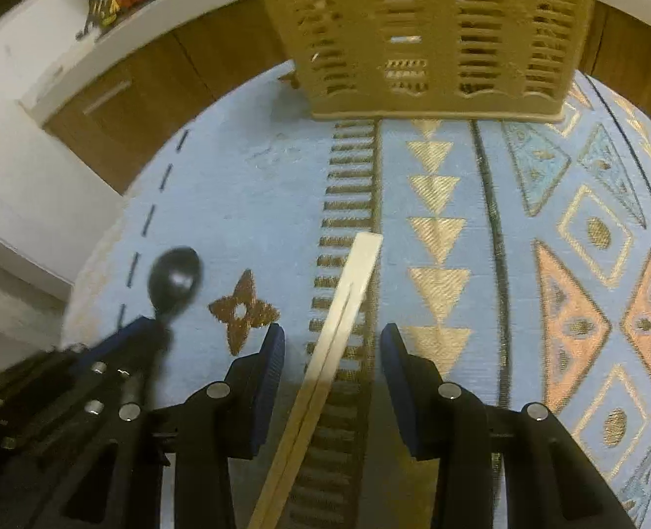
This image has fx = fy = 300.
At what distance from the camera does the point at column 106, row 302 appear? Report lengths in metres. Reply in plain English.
The point at column 106, row 302 is at a depth of 0.190 m.
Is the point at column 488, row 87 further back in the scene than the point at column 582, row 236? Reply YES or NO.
YES
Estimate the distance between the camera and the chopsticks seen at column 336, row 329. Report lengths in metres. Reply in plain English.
Judging by eye, the chopsticks seen at column 336, row 329 are 0.133 m from the camera.
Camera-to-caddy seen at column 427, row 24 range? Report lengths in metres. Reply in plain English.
The distance from the camera to the caddy seen at column 427, row 24 comes out to 0.110 m.
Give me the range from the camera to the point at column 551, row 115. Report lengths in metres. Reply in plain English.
The range from the camera to the point at column 551, row 115 is 0.140 m.
